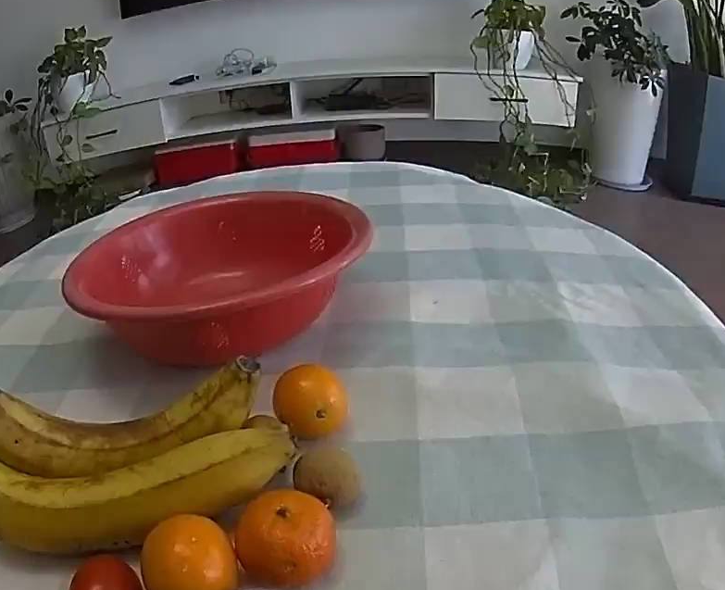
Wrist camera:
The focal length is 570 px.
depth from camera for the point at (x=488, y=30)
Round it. 186 centimetres
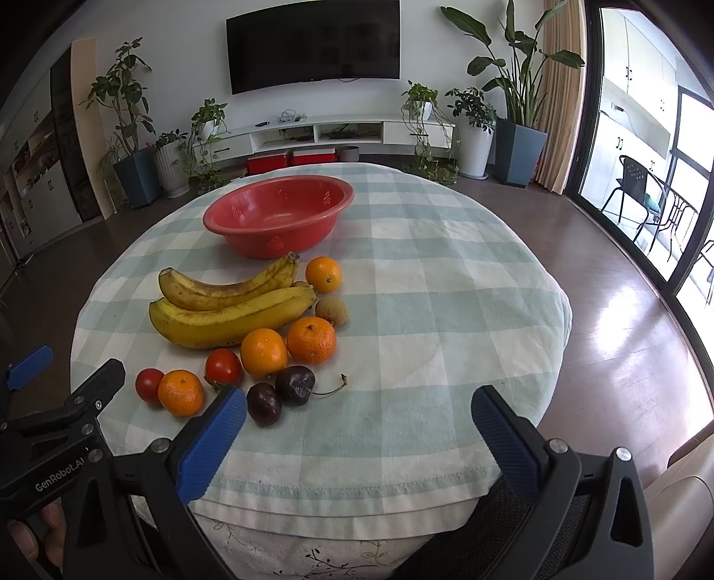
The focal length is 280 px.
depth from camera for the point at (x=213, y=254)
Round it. 33 centimetres
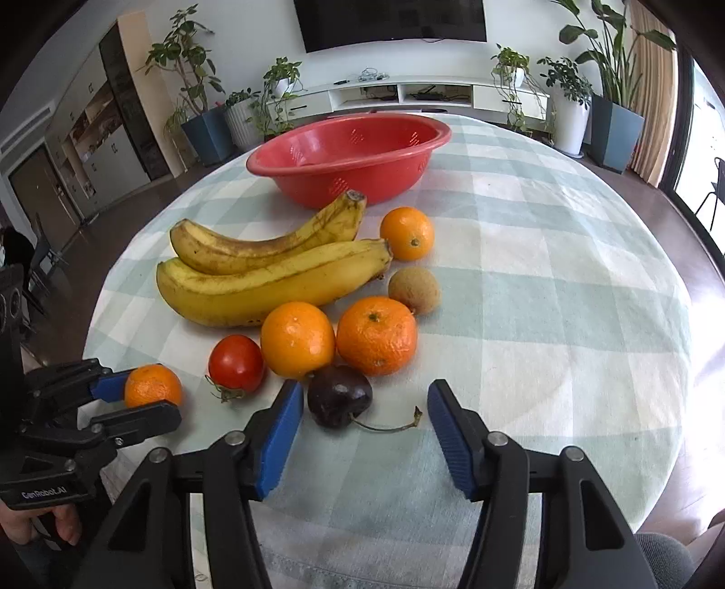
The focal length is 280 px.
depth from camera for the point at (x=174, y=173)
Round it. 220 centimetres
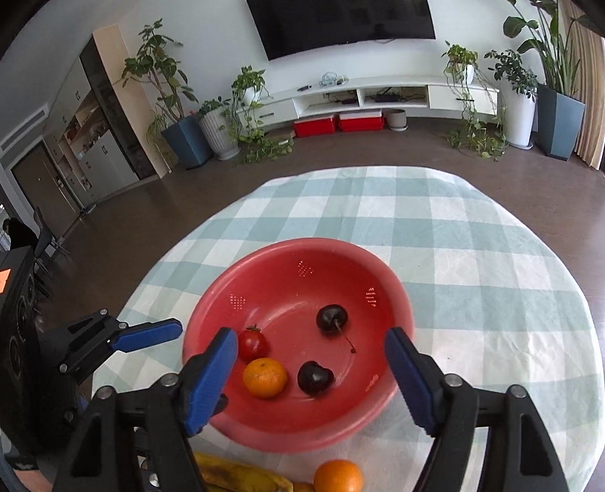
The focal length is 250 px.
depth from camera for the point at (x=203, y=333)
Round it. 21 centimetres
